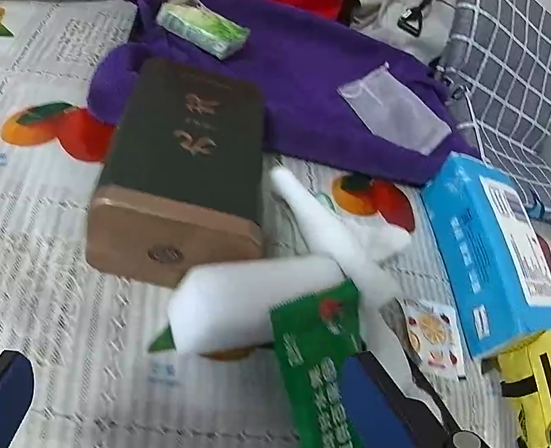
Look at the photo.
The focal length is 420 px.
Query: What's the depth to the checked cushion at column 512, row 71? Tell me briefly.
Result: Roughly 46.5 cm from the viewpoint.
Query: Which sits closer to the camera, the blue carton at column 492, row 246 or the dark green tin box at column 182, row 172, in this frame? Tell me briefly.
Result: The dark green tin box.
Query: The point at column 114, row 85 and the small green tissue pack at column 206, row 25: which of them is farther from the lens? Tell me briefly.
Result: Farther: the small green tissue pack at column 206, row 25
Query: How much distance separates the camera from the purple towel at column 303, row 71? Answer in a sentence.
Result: I'd say 40.6 cm.
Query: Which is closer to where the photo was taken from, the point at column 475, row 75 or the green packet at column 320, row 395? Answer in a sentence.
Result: Pretty sure it's the green packet at column 320, row 395.
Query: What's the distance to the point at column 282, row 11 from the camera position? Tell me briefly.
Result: Roughly 42.1 cm.
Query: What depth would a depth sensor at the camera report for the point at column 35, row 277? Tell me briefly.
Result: About 19.0 cm from the camera.
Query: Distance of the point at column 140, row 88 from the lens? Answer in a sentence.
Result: The depth is 21.3 cm.
